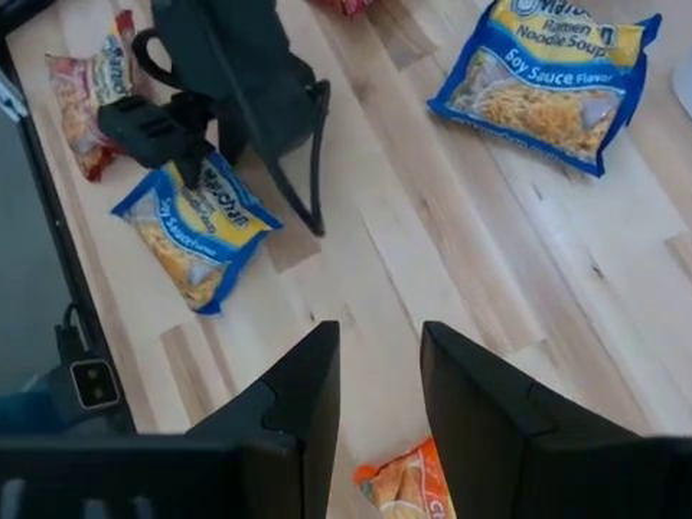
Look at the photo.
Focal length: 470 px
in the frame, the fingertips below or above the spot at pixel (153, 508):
Above.
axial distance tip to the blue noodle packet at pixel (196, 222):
29.3 cm.
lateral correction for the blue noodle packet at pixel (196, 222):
Left.
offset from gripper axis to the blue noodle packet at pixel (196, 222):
13.4 cm to the left; 5.3 cm down.
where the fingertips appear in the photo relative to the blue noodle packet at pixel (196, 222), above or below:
Below.
